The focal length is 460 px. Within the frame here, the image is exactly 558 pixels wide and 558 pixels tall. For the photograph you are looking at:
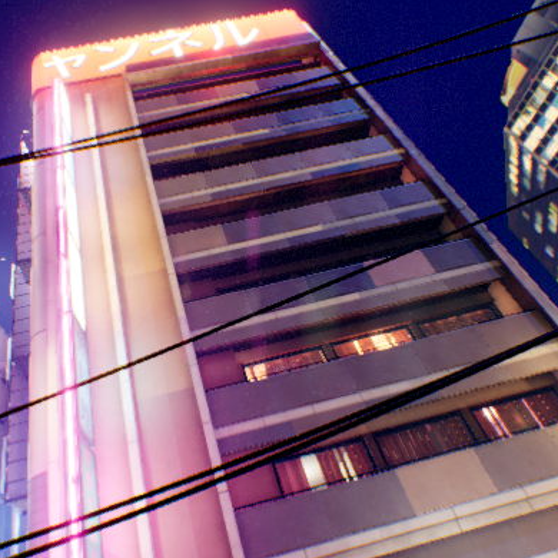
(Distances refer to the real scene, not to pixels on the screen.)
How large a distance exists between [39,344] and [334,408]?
8953 mm

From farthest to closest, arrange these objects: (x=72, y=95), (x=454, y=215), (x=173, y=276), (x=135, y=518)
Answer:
(x=72, y=95)
(x=454, y=215)
(x=173, y=276)
(x=135, y=518)

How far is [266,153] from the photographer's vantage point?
69.3ft

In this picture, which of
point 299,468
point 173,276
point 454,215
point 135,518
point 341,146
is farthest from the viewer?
point 341,146

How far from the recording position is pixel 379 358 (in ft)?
43.6

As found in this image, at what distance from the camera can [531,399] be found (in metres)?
14.6

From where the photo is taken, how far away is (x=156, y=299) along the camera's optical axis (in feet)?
47.3

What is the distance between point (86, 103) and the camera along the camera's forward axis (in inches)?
861

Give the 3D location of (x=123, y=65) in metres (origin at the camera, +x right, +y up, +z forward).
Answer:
(-8.43, 11.51, 24.09)

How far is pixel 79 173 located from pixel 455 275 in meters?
14.8

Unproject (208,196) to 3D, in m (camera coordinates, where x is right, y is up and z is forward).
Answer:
(-2.79, 3.15, 17.42)

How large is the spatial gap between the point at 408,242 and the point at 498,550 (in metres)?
10.5

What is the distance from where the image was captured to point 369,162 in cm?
1899

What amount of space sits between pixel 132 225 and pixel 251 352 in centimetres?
658

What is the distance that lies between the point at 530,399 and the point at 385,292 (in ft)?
16.9

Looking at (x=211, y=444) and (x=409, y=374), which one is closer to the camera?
(x=211, y=444)

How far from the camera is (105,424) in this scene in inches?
460

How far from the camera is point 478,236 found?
16.4 m

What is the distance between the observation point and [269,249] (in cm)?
1578

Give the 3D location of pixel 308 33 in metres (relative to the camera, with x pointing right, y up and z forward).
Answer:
(1.37, 13.08, 25.41)

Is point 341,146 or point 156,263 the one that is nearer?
point 156,263

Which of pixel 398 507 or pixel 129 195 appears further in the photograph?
pixel 129 195

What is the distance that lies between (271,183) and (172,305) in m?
6.59
